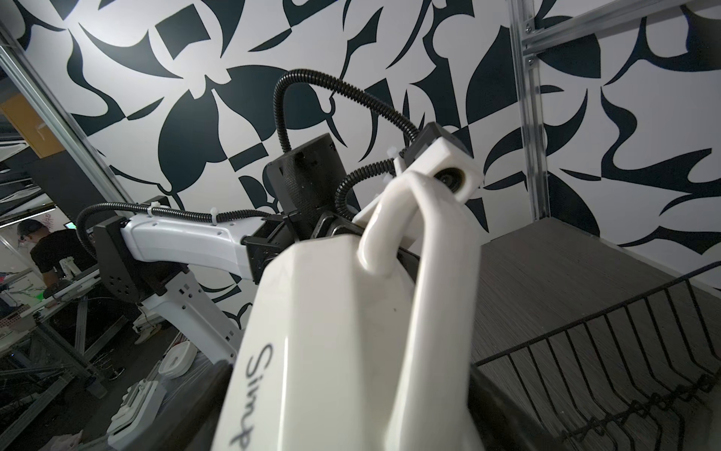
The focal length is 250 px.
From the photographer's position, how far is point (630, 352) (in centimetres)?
37.0

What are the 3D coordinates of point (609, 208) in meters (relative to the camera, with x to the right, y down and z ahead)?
(0.568, -0.038, 0.539)

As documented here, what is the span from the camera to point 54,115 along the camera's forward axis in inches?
21.90

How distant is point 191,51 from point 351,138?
1.272 ft

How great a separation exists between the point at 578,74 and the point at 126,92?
0.954 meters

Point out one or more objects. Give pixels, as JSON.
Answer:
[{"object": "white mug", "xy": [331, 332]}]

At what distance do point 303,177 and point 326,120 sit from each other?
43.8 cm

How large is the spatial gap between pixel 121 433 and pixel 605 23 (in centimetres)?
119.1

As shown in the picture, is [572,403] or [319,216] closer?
[319,216]

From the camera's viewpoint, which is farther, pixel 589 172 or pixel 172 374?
pixel 172 374

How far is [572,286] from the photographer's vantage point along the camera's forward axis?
1.598 feet

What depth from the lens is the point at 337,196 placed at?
23.3 centimetres

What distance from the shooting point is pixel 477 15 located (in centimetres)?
56.3

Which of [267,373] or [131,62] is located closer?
[267,373]

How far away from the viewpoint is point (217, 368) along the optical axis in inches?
3.37

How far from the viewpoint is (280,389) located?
0.062m

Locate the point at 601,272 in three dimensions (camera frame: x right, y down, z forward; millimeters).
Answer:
(498, 80, 487)

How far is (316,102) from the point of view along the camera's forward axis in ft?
1.970
